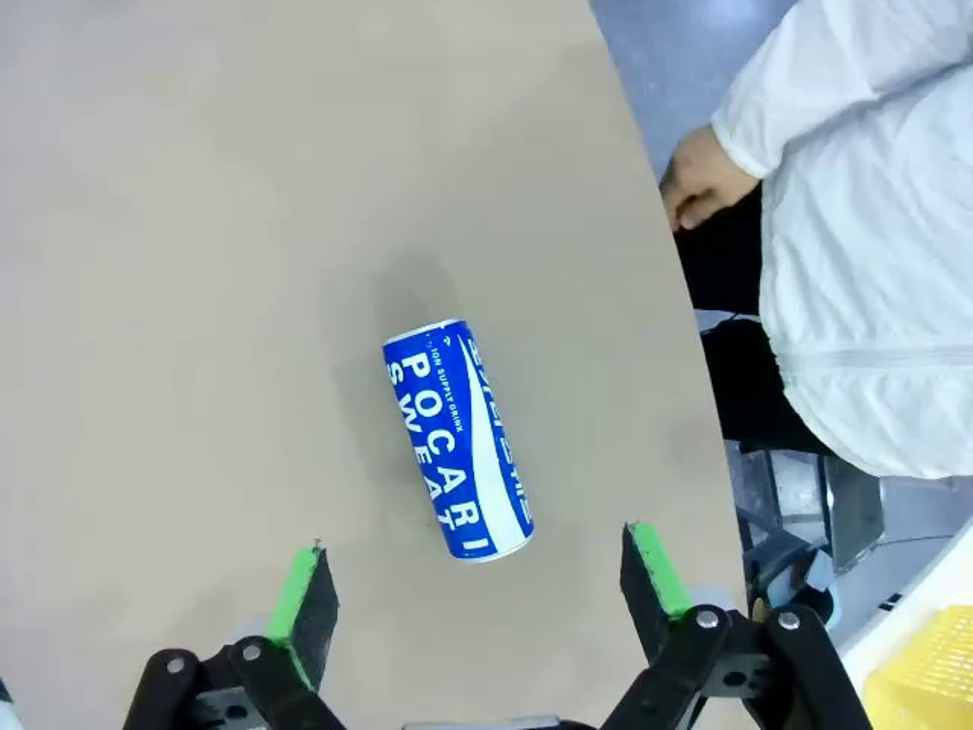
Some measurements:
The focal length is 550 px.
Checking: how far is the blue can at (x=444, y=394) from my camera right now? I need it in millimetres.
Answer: About 279 millimetres.
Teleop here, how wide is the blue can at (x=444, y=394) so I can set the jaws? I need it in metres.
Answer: About 0.049 metres.
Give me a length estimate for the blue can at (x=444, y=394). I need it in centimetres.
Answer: About 12.9 centimetres.
